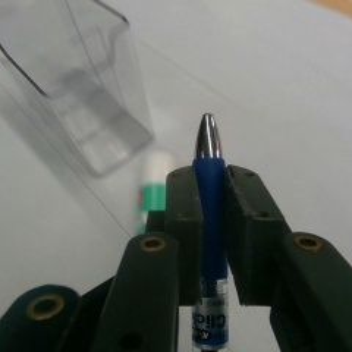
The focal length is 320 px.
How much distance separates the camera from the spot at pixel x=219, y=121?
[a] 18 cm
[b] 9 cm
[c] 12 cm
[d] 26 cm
d
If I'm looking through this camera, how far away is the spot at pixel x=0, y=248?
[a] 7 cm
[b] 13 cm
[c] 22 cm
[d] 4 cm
c
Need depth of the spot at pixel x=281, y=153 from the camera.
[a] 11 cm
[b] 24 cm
b
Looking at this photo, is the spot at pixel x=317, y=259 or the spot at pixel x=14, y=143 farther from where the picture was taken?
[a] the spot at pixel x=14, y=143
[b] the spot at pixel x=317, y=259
a
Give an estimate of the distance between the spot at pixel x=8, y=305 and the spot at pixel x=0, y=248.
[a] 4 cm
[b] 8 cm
a
